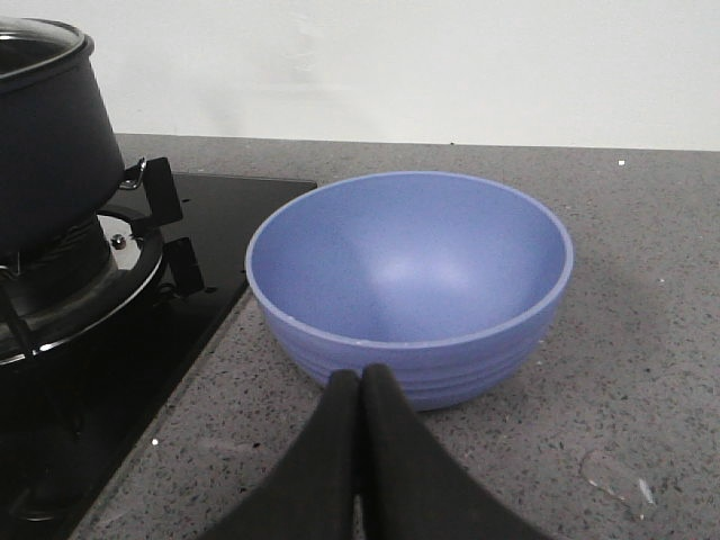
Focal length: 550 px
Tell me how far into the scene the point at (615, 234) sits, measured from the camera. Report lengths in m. 0.381 m.
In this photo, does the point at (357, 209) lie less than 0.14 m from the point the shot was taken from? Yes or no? No.
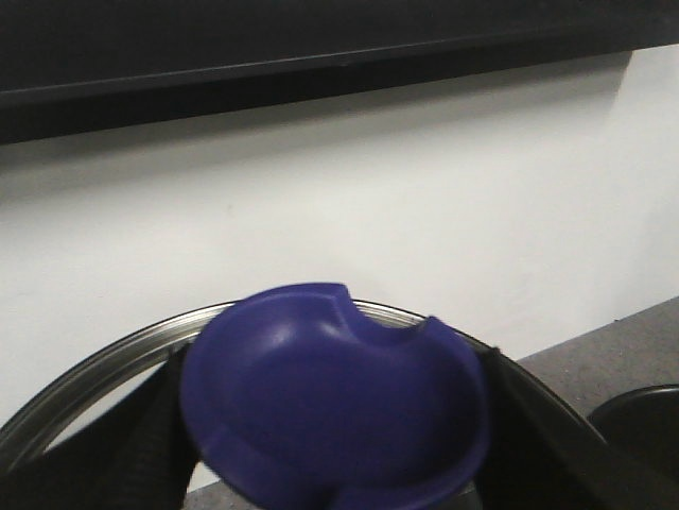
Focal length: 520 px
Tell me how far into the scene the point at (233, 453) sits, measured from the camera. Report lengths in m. 0.084 m.
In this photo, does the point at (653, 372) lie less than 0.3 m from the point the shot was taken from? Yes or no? No.
